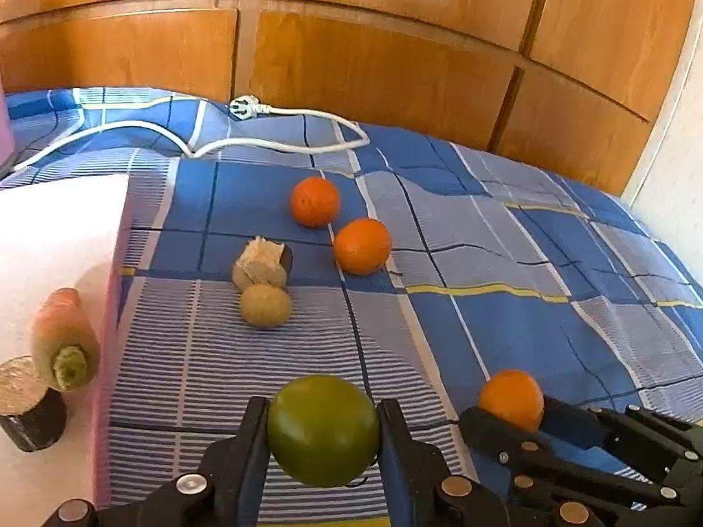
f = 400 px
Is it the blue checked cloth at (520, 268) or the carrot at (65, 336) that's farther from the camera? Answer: That would be the blue checked cloth.
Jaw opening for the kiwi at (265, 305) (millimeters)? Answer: I'd say 28 millimeters.
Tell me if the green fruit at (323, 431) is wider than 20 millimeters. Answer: yes
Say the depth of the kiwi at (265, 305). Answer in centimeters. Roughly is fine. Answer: Estimated at 21 centimeters.
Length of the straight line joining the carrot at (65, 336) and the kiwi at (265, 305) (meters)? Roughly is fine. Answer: Looks like 0.11 meters.
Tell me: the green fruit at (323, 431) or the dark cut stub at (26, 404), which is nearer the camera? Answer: Looks like the green fruit.
